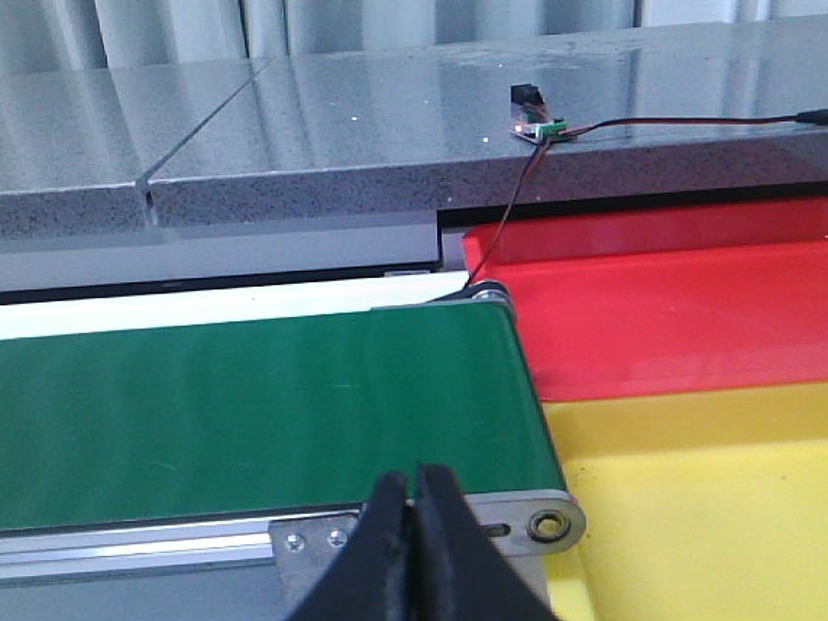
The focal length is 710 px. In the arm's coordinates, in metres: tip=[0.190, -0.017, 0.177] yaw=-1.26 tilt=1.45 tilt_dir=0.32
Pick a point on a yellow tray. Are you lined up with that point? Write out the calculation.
Yellow tray: pixel (718, 521)
Going straight down, the gripper lands: below the image
Gap right in the image ≈ 0.125 m
Gap up in the image ≈ 0.164 m
Image right, in the arm's axes = (cos(yaw), sin(yaw)) = (cos(-1.26), sin(-1.26)) = (0.306, -0.952)
Image up, in the arm's axes = (-sin(yaw), cos(yaw)) = (0.952, 0.306)
Move = gap right * image right + gap up * image up = 0.125 * (0.306, -0.952) + 0.164 * (0.952, 0.306) = (0.194, -0.069) m
New position = tip + move = (0.190, -0.017) + (0.194, -0.069) = (0.384, -0.086) m
Length of the move = sqrt(0.194^2 + (-0.069)^2) = 0.206 m
Lined up (within 0.02 m)? 0.206 >= 0.02, so no
